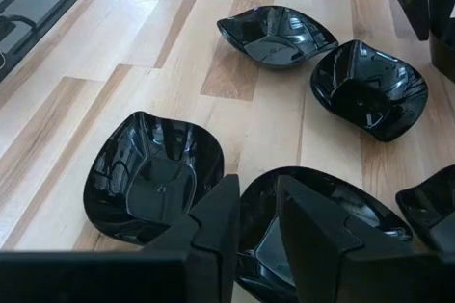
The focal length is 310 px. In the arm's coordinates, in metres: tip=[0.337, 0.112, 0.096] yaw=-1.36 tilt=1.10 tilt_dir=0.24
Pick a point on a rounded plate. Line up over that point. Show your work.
Rounded plate: pixel (273, 250)
Where the gripper would land: (257, 264)
Offset right in the picture ≈ 0.009 m
Offset up in the picture ≈ 0.009 m
Picture right, in the arm's axes = (cos(yaw), sin(yaw)) = (cos(-1.36), sin(-1.36)) = (0.209, -0.978)
Picture up, in the arm's axes = (-sin(yaw), cos(yaw)) = (0.978, 0.209)
Move = offset right × picture right + offset up × picture up = 0.009 × (0.209, -0.978) + 0.009 × (0.978, 0.209) = (0.011, -0.007) m
Target = tip + move = (0.337, 0.112) + (0.011, -0.007) = (0.348, 0.105) m
Length of the move = √(0.011² + (-0.007)²) = 0.013 m
Already lined up (within 0.02 m)? 0.013 < 0.02, so yes
